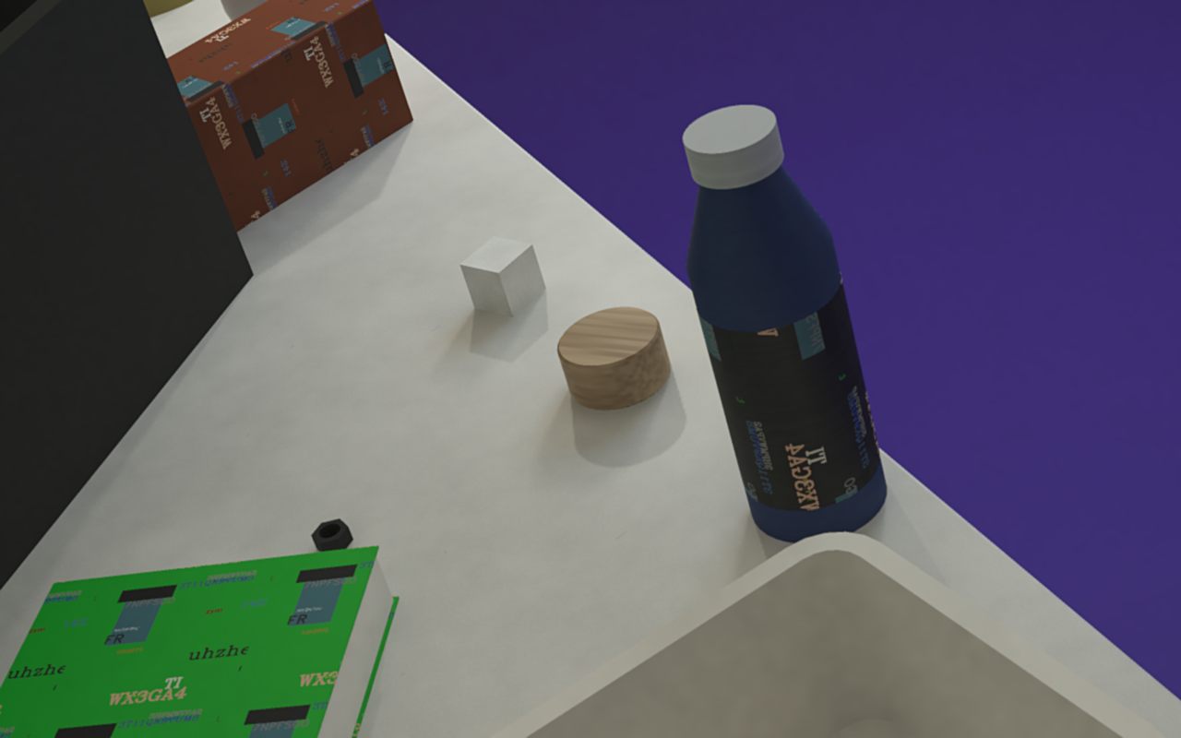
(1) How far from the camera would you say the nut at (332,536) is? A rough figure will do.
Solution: About 79 cm.
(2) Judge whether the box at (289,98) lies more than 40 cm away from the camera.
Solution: Yes
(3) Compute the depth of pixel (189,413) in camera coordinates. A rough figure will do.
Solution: 89 cm from the camera.
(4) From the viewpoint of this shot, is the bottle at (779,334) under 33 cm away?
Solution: No
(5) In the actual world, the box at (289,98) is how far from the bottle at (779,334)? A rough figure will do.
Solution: Looks like 43 cm.
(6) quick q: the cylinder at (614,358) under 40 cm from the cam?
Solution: No
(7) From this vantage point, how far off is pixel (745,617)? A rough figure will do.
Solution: Maybe 59 cm.
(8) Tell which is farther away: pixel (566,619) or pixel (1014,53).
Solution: It's pixel (1014,53).
